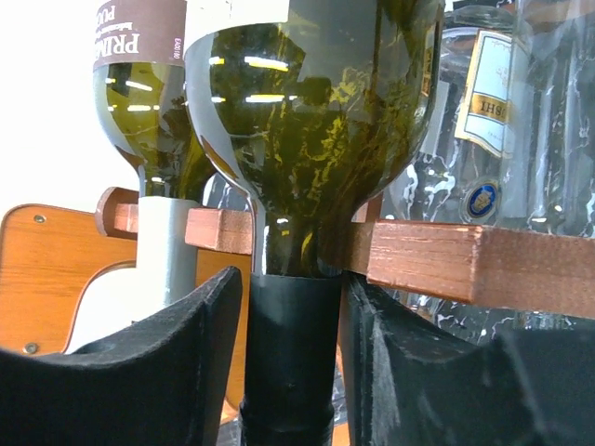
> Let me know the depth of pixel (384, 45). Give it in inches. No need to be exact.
4 inches.
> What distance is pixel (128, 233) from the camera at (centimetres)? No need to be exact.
23 centimetres from the camera.
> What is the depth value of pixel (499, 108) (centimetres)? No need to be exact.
28 centimetres from the camera.
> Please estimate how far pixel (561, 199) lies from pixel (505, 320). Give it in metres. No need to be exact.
I'd say 0.10 metres.
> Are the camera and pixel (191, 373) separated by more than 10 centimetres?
no
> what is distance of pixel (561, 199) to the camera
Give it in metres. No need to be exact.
About 0.27 metres from the camera.
